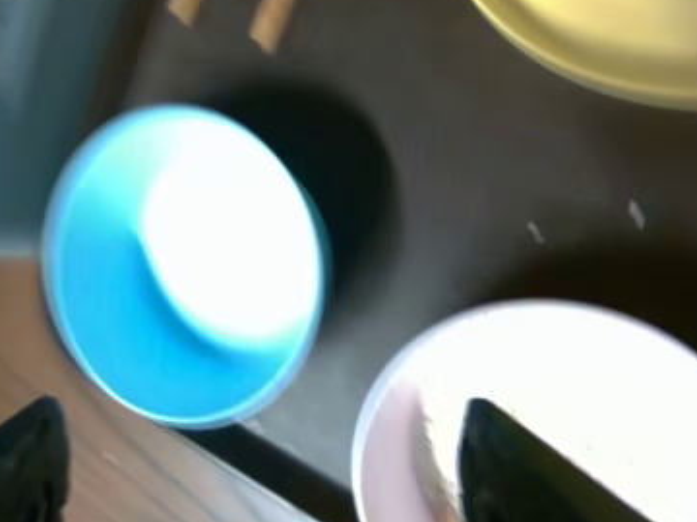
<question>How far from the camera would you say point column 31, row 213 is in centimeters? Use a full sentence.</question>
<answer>Point column 31, row 213 lies at roughly 27.7 centimetres from the camera.</answer>
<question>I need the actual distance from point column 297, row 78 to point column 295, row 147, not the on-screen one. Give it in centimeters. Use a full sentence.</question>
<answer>The 3D distance between point column 297, row 78 and point column 295, row 147 comes to 2.9 centimetres.</answer>
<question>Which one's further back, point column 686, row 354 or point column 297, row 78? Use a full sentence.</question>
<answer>Given point column 686, row 354 and point column 297, row 78, the farther one from the lens is point column 297, row 78.</answer>
